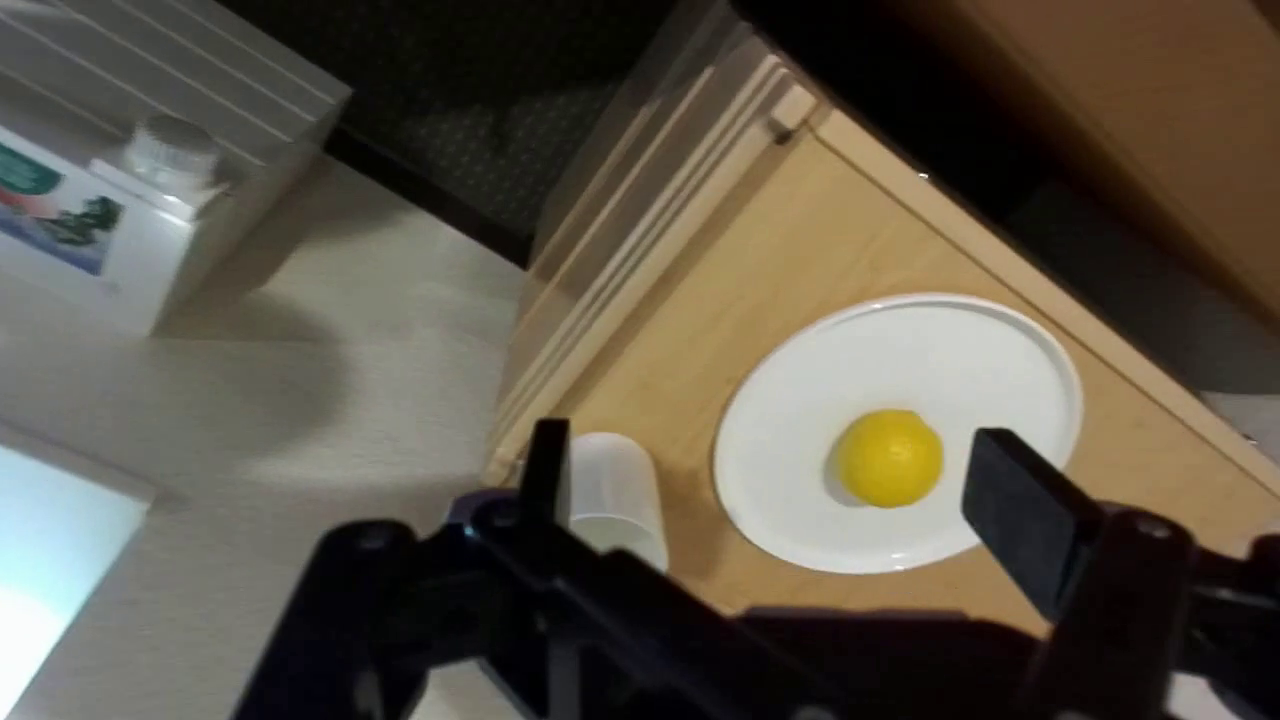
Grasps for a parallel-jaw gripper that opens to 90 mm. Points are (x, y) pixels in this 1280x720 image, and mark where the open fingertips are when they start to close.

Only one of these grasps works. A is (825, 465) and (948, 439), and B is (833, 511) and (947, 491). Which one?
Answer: A

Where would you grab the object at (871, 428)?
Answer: [[826, 470], [947, 429]]

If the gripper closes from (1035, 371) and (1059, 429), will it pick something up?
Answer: No

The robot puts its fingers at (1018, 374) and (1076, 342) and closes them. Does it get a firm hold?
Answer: Yes

